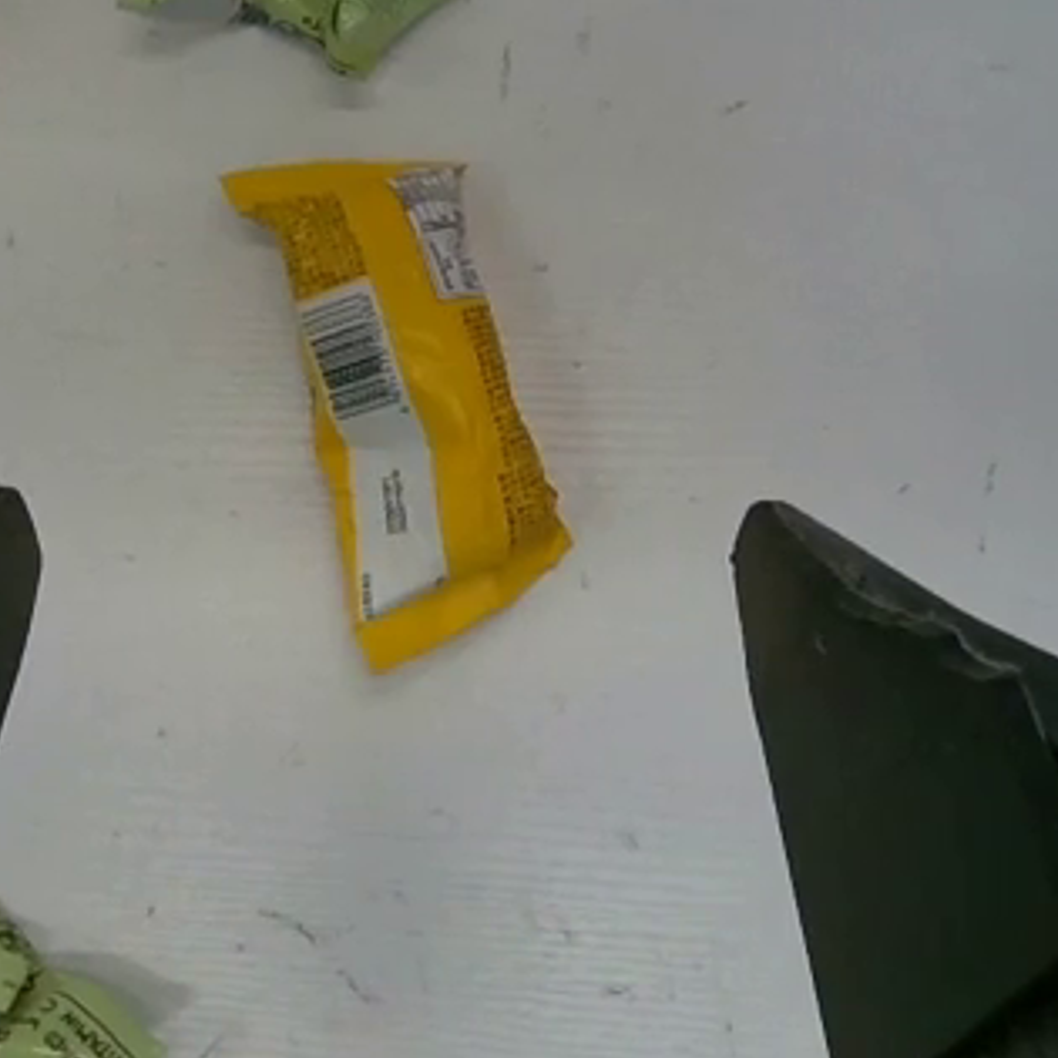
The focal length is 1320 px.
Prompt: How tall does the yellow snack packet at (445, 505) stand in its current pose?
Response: It stands 1.2 inches high.

